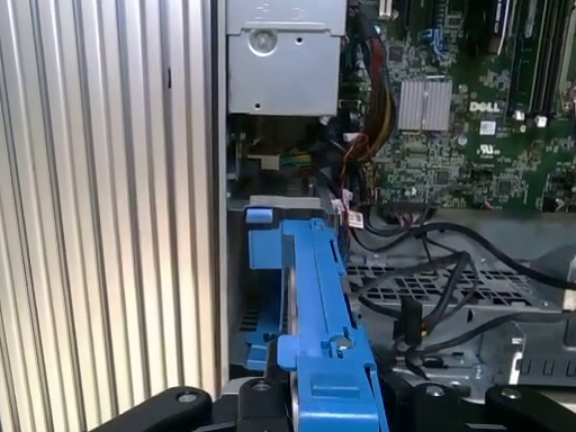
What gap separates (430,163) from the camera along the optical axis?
42.0 cm

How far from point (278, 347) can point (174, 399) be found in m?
0.033

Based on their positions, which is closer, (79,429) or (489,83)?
(489,83)

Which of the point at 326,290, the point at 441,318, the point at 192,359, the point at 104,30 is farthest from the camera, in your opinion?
the point at 192,359

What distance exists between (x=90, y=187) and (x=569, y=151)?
1.546 ft

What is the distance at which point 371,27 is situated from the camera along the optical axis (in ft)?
1.094

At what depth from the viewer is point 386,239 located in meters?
0.444

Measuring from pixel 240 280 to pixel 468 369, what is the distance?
0.192 metres

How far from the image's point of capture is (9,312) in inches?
19.75

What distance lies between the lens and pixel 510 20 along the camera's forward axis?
318 mm

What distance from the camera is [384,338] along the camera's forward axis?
37.2 centimetres

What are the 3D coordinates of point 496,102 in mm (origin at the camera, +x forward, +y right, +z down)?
(402, 188, -102)

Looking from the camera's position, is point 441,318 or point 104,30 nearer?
point 441,318

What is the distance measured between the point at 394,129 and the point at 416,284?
0.143 meters

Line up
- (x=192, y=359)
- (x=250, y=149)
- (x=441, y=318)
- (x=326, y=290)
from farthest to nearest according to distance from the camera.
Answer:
1. (x=192, y=359)
2. (x=441, y=318)
3. (x=250, y=149)
4. (x=326, y=290)

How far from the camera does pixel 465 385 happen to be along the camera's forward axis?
0.329 metres

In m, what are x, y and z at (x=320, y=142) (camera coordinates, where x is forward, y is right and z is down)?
(0.374, 0.027, -0.062)

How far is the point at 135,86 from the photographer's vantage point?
43.6 cm

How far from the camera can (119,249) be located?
480 mm

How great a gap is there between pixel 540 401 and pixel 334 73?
205 millimetres

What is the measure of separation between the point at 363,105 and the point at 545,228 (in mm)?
225

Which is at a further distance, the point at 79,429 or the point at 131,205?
the point at 79,429

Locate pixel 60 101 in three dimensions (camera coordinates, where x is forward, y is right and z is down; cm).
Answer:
(44.4, -22.9, -11.5)
